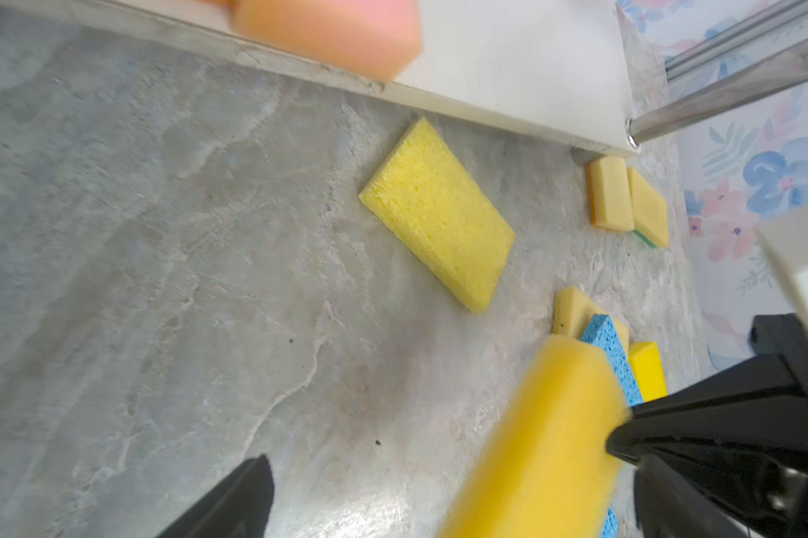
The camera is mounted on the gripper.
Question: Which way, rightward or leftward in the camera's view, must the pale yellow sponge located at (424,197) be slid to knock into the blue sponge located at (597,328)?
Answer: rightward

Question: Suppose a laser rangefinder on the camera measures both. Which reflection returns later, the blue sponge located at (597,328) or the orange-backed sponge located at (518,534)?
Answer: the blue sponge

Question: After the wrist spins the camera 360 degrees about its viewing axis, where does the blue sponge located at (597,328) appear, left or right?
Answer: right

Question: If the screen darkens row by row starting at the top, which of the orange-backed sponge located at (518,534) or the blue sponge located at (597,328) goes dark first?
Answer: the blue sponge

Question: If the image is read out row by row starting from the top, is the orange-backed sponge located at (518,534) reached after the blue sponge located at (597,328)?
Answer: yes

